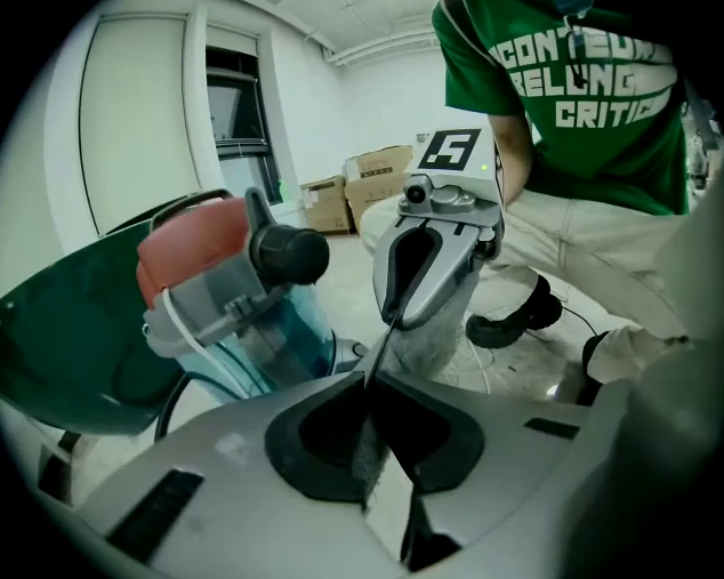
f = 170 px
Operator: What's the camera depth reading for the vacuum located at (225, 295), in centimeters?
Robot: 15.4cm from the camera.
Operator: camera to the spot at pixel (368, 170) distance pls
Answer in centimeters.
Robot: I'd say 113.9cm.
Operator: How far does the spot at pixel (251, 389) lie from the point of view of this shot, in centimeters?
Robot: 19.7cm or so.
